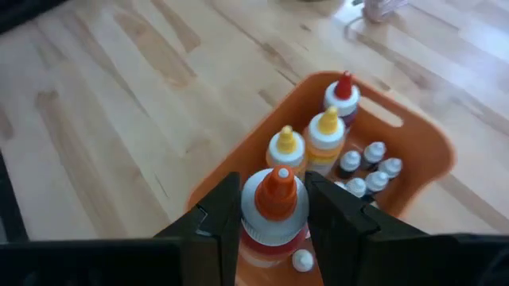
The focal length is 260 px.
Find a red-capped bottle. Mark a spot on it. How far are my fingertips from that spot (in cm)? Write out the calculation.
Where the fingertips would meet: at (278, 186), depth: about 10.9 cm
Red-capped bottle: at (343, 94), depth: about 21.0 cm
Forward = object depth - fingertip depth = 21.0 - 10.9 = 10.1 cm
Right of the fingertips: about 6.2 cm
Down from the fingertips: about -5.8 cm
Straight-line distance = sqrt(forward^2 + right^2 + down^2) = sqrt(10.1^2 + 6.2^2 + (-5.8)^2) = 13.2 cm
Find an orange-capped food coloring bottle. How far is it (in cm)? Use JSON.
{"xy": [273, 208], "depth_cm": 9.1}
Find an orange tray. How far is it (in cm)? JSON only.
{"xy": [413, 143], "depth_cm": 23.2}
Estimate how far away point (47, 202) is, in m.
0.308
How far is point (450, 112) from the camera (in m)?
0.303
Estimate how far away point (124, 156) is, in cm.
32.4
